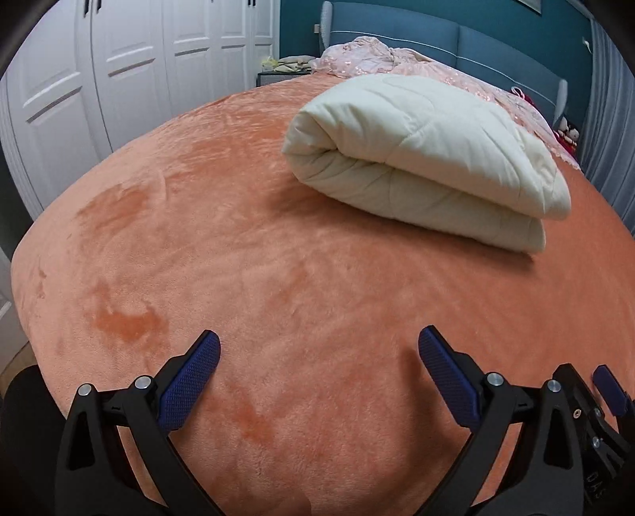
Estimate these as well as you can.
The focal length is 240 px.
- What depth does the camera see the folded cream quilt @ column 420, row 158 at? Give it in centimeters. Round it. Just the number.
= 14
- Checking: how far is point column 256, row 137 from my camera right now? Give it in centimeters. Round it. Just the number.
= 30
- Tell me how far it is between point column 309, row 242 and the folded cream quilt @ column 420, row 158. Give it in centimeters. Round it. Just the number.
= 9
